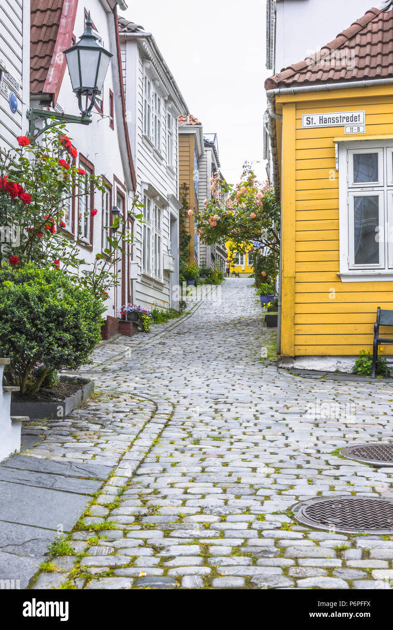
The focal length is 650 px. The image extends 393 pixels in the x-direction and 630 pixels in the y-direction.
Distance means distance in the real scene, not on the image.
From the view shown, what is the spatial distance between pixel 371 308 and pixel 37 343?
5.92 meters

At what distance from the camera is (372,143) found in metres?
10.2

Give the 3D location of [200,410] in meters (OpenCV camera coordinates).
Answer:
(0.05, 1.14, 7.68)

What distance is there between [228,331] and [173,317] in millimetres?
3857

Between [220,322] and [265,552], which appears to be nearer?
[265,552]

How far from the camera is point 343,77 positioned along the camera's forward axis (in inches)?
403

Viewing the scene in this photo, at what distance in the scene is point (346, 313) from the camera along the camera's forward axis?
10.2 meters

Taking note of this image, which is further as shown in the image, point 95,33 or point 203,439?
point 95,33

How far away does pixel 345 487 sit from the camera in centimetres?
475

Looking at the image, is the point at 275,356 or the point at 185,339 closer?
the point at 275,356

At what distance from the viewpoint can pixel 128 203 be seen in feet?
53.7

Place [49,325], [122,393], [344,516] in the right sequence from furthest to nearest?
[122,393], [49,325], [344,516]

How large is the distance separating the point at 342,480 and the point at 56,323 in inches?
119

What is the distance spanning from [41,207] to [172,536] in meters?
4.47

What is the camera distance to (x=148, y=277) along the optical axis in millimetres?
18000

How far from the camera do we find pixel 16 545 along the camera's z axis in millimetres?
3512

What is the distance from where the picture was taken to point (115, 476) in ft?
16.6

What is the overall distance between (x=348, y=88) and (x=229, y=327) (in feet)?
26.0

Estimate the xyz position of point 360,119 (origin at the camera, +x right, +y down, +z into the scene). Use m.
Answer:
(2.61, -3.11, 10.30)

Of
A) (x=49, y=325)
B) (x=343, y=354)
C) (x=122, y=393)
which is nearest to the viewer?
(x=49, y=325)

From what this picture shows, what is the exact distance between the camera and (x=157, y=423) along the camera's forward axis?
696 centimetres

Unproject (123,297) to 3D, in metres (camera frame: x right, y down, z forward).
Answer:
(-1.79, -0.44, 15.69)

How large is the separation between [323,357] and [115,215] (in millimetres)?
6695
